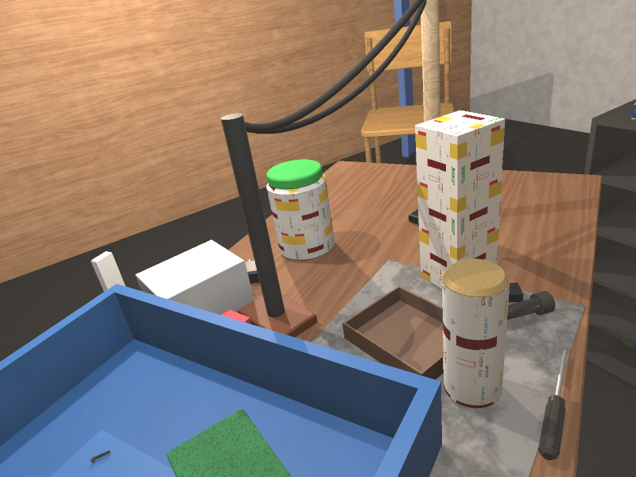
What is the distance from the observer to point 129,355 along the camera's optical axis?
56.2 cm

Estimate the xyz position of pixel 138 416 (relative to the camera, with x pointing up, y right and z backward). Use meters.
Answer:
(-0.180, -0.181, -0.477)

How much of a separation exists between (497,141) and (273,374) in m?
0.342

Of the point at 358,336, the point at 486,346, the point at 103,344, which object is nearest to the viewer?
the point at 486,346

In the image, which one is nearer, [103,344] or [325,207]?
[103,344]

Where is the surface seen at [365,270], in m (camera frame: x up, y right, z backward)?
(-0.045, 0.066, -0.659)

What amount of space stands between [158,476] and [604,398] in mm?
1312

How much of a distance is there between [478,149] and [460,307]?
0.657ft

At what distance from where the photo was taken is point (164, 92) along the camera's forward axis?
8.206 feet

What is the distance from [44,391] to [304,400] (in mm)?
279

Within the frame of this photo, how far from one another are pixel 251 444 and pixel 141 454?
0.402ft

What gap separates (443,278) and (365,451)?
0.164 metres

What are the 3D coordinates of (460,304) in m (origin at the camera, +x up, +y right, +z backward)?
(-0.053, 0.115, -0.379)

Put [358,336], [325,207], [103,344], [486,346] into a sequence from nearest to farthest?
[486,346] < [358,336] < [103,344] < [325,207]

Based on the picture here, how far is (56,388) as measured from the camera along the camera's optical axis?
50.9 centimetres

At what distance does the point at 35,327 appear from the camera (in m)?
1.997

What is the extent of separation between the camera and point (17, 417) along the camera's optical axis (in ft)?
1.570

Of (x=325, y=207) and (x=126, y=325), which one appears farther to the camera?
(x=325, y=207)

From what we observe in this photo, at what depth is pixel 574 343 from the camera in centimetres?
48.7

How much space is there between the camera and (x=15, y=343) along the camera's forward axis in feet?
6.271

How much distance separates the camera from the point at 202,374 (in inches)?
20.35

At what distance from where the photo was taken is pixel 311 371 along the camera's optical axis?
429 millimetres
